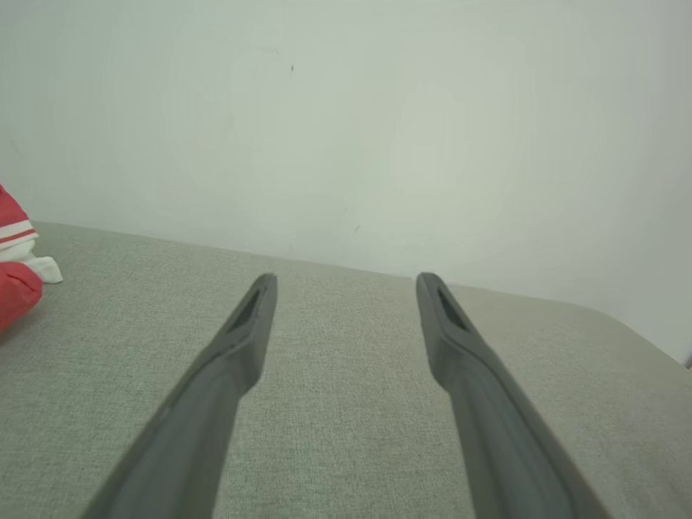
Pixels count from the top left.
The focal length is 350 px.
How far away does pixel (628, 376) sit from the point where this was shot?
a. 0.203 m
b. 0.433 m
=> b
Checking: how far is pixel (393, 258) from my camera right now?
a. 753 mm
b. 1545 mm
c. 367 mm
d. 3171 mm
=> a
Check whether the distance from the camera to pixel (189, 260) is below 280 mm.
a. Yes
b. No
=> b
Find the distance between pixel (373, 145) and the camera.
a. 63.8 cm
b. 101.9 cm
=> a
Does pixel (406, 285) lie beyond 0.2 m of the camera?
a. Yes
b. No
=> a
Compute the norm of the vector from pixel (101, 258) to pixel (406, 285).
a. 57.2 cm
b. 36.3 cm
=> b
